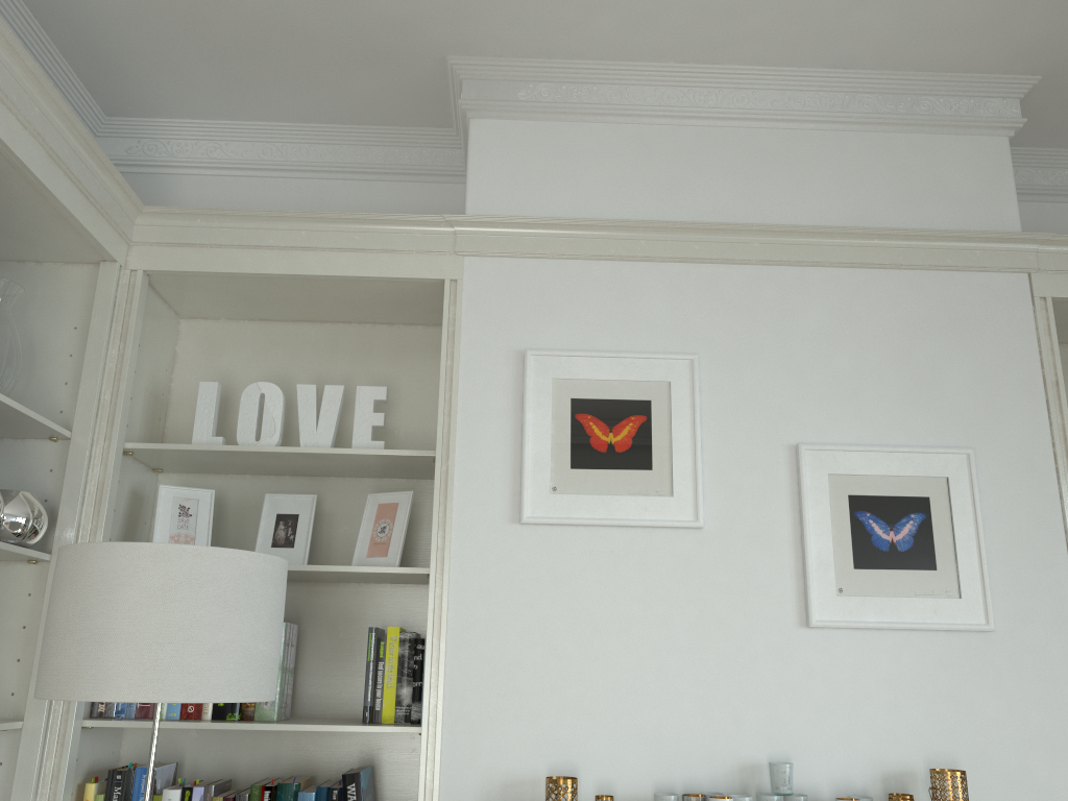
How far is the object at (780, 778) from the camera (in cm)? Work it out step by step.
Endpoints: (780, 761), (781, 794)
Actual size ~ 8.2 cm
Apparent size = sqrt((781 - 780)**2 + (794 - 761)**2) = 33 px
Focal length ~ 920 px
Distance from the camera = focal length * actual size / apparent size = 920 * 8.2 / 33 = 228.6 cm
